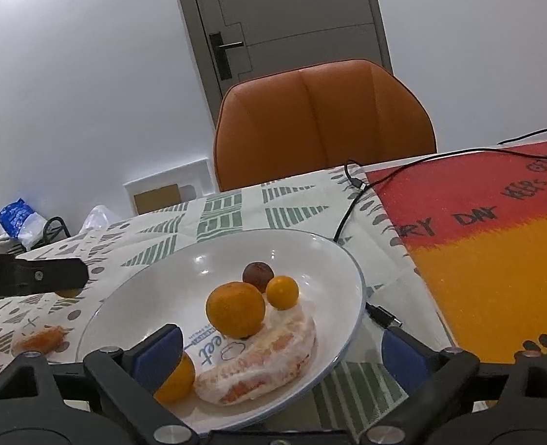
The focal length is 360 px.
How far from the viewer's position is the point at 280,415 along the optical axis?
7.21 inches

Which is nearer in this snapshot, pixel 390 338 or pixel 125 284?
pixel 390 338

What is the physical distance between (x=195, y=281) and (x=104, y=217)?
152.7 centimetres

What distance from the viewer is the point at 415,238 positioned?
324 mm

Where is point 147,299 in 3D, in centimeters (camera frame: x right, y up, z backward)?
(-10.6, -6.4, -28.8)

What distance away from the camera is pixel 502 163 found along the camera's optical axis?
0.434 meters

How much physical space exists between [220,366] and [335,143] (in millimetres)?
657

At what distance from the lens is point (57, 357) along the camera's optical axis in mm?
273

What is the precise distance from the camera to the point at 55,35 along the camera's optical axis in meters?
1.422

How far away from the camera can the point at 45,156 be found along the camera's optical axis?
1.676 meters

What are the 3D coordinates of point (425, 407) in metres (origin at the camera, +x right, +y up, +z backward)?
(0.030, -0.036, -0.061)

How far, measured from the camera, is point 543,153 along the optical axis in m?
0.430

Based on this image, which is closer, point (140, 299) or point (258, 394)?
point (258, 394)

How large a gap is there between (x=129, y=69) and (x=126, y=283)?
157.7cm

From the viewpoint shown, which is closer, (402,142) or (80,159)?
(402,142)

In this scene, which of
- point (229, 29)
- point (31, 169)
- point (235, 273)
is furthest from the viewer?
point (31, 169)

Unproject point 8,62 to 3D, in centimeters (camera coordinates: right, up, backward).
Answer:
(-143.5, 88.8, -144.2)

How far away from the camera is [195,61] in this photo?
1.540 m

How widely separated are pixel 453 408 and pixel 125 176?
1876 millimetres

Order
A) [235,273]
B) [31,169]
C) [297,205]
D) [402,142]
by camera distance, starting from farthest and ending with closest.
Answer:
[31,169], [402,142], [297,205], [235,273]

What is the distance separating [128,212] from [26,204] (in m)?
0.679

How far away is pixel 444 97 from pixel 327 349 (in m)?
1.243

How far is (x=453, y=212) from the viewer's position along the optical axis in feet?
1.142
